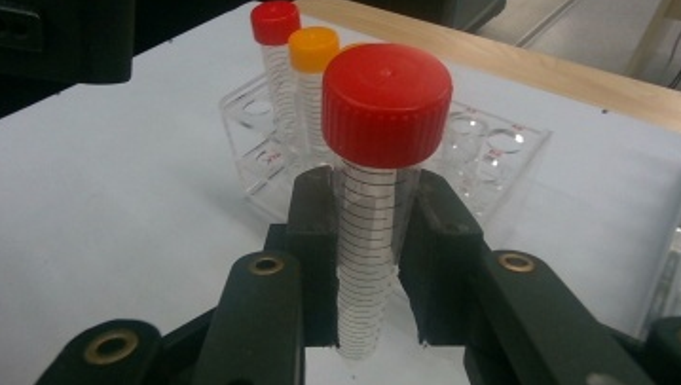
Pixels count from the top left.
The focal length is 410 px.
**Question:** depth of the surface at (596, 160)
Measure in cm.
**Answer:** 28.7 centimetres

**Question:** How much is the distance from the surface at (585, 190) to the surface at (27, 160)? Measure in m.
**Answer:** 0.401 metres

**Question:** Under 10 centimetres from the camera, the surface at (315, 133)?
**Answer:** nope

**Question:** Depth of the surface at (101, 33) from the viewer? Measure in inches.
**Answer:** 3.9 inches

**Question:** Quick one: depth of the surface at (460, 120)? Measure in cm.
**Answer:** 21.0 centimetres

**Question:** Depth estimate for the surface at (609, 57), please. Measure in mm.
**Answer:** 1730 millimetres

